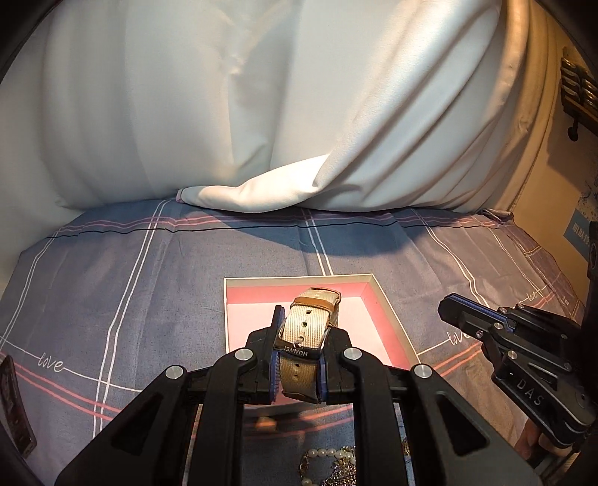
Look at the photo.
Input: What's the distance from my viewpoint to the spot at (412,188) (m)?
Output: 0.394 m
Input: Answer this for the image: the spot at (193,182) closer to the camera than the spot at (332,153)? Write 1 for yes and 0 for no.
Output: 0
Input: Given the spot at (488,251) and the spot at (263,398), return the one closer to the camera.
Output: the spot at (263,398)
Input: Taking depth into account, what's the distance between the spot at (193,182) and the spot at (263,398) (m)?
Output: 0.452 m
